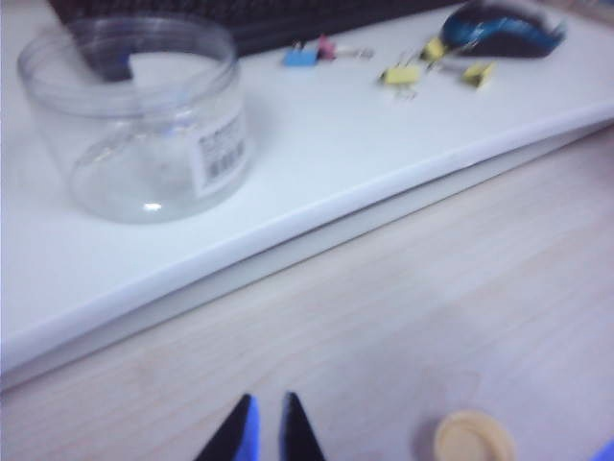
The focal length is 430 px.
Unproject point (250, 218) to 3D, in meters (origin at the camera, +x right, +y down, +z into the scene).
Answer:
(-0.032, -0.007, 0.218)

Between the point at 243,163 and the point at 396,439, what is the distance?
0.15 metres

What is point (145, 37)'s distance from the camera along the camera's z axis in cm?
23.6

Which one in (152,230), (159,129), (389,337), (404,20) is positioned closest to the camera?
(159,129)

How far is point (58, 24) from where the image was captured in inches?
16.05

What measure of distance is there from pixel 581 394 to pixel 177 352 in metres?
0.20

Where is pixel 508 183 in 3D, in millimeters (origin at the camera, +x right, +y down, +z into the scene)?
(148, -36, 333)

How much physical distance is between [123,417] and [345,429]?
0.335ft

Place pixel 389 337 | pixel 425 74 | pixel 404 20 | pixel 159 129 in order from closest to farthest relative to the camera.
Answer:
pixel 159 129 → pixel 389 337 → pixel 425 74 → pixel 404 20

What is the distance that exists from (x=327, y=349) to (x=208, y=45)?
17.0 cm

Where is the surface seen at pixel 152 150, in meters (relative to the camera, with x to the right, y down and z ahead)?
(-0.072, -0.036, 0.193)

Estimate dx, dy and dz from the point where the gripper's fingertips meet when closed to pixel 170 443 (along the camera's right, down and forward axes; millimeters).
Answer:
(-55, 55, 98)

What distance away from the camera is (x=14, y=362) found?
0.17 m

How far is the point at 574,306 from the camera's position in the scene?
0.25 metres

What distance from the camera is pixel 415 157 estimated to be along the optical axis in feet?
0.85

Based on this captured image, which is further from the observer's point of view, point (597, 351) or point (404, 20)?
point (404, 20)

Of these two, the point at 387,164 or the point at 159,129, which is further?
the point at 387,164

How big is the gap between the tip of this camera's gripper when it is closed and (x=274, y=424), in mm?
117

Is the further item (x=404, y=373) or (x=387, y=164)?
(x=387, y=164)

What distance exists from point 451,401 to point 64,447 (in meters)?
0.18

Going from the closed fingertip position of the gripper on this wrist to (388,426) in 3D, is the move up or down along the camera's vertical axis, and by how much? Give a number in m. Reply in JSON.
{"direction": "down", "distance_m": 0.051}

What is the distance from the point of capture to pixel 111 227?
0.21 meters

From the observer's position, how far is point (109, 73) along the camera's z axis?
0.24m

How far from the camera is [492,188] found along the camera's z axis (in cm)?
32.9

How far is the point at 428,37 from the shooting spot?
1.290ft

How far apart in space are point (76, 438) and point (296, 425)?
0.16 m

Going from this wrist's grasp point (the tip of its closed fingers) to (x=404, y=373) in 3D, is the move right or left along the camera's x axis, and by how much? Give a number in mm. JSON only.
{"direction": "right", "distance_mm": 54}
